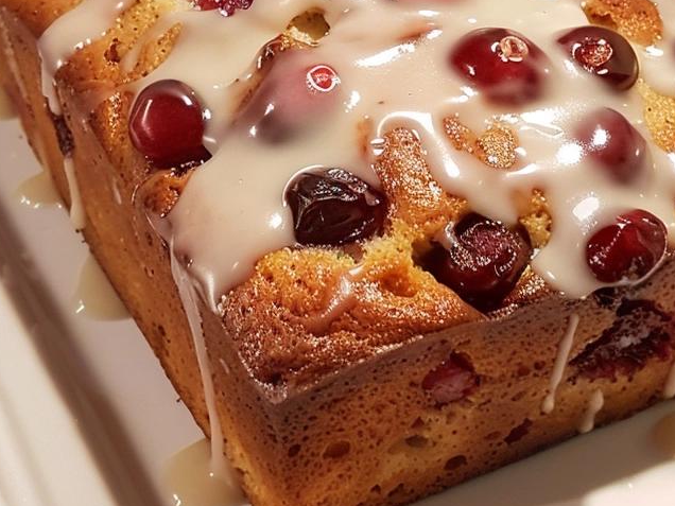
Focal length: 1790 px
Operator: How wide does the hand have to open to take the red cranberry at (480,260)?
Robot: Around 1.4 centimetres across.
